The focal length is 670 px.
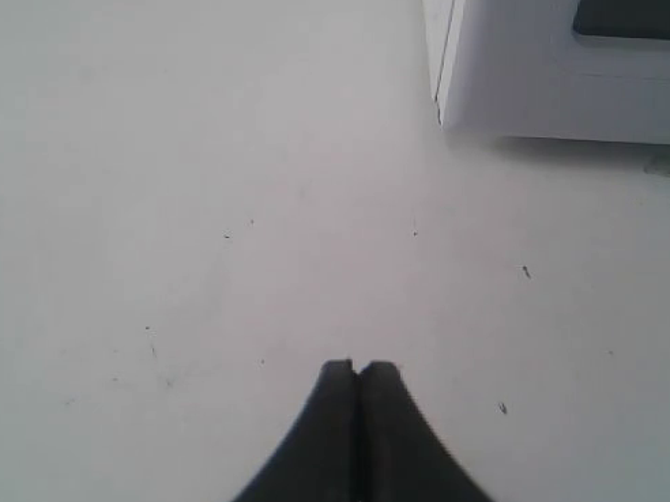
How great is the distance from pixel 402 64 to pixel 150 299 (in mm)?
246

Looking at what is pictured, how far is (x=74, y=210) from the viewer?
1.068ft

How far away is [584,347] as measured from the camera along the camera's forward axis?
280 mm

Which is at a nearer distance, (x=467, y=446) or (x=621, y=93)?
(x=467, y=446)

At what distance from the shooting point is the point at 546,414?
25.6 centimetres

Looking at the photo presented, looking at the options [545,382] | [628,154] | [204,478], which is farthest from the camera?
[628,154]

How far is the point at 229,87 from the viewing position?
412mm

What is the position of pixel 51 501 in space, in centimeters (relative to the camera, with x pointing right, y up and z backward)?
(-9.2, -8.1, -22.4)

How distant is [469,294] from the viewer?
0.298 meters

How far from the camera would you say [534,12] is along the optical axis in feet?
0.983

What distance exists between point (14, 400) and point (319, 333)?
115 millimetres

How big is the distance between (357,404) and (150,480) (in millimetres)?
156

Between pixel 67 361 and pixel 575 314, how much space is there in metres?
0.210

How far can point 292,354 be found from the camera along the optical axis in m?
0.270

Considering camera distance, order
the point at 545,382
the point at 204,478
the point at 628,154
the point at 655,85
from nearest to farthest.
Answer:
1. the point at 204,478
2. the point at 545,382
3. the point at 655,85
4. the point at 628,154

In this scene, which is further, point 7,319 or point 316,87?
point 316,87

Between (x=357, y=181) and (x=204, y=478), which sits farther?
(x=357, y=181)

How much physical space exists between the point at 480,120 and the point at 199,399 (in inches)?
7.82

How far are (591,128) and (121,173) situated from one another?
0.808 feet

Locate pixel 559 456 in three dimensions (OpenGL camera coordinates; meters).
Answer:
(0.081, -0.074, -0.243)

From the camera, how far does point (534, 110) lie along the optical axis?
13.43 inches

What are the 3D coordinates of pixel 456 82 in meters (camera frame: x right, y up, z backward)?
(0.060, 0.084, -0.329)

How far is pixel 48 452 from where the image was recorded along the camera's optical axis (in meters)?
0.236
